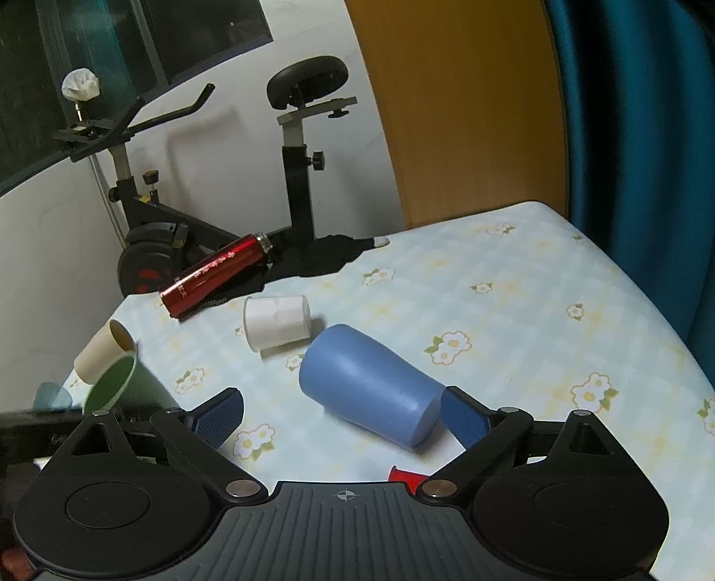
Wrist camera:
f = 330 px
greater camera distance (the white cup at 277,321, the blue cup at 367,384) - the white cup
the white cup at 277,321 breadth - 7.3 cm
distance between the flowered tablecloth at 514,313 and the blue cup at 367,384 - 18.7 cm
